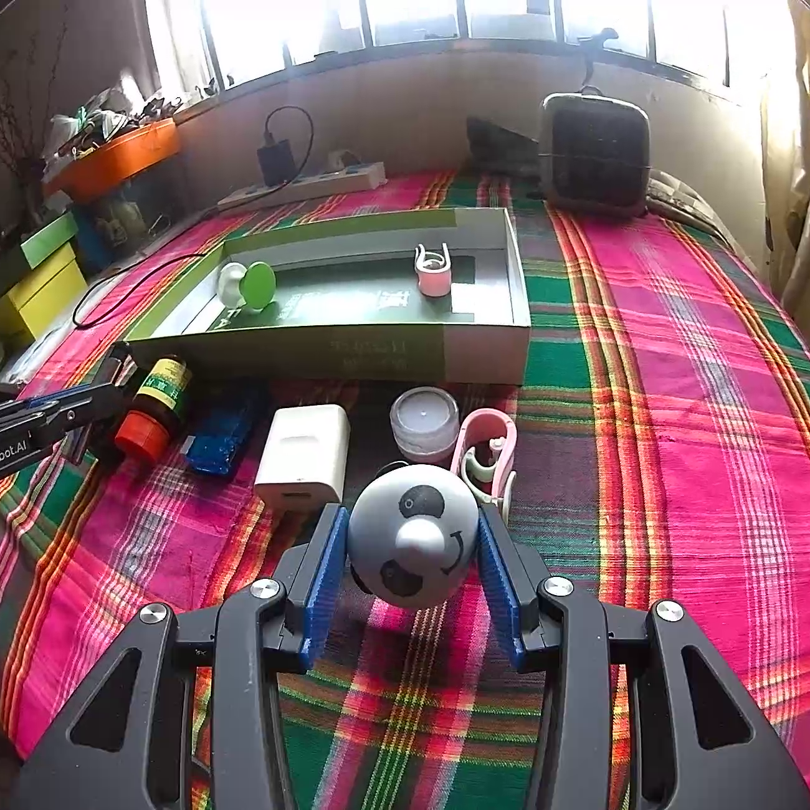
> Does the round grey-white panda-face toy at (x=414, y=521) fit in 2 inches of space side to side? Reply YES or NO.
YES.
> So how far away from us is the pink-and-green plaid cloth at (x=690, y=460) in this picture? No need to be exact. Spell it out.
Five inches.
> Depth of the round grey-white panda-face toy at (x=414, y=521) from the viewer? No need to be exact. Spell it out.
Four inches.
